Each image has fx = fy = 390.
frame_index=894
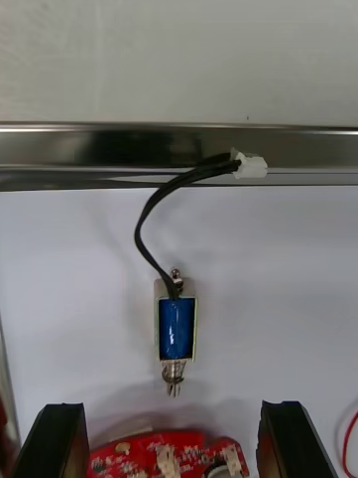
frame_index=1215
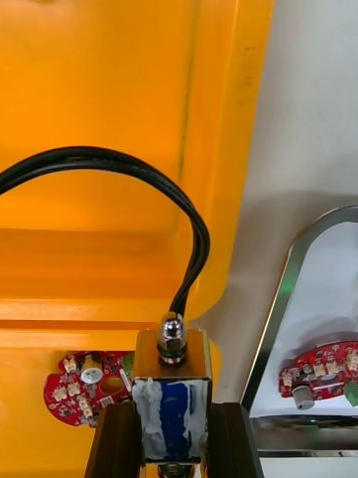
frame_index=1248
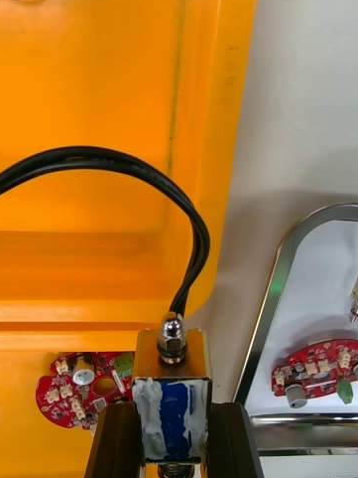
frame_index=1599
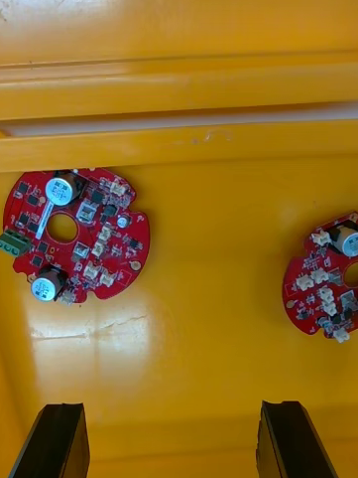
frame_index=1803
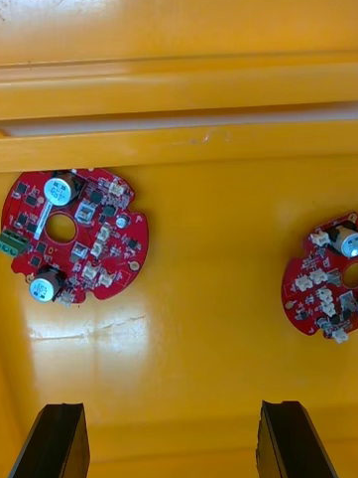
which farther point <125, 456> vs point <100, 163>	point <125, 456>
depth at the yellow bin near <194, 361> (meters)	0.297
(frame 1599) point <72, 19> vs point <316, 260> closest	point <72, 19>
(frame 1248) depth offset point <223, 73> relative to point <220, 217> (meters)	-0.034
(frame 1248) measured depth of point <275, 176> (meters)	0.257
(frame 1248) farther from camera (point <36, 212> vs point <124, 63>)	point <36, 212>
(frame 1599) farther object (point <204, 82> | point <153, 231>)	point <153, 231>
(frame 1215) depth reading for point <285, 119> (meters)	0.237
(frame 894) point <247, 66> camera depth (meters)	0.130
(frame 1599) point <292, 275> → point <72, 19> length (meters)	0.196
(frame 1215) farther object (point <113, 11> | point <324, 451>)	point <324, 451>
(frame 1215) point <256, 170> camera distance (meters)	0.251
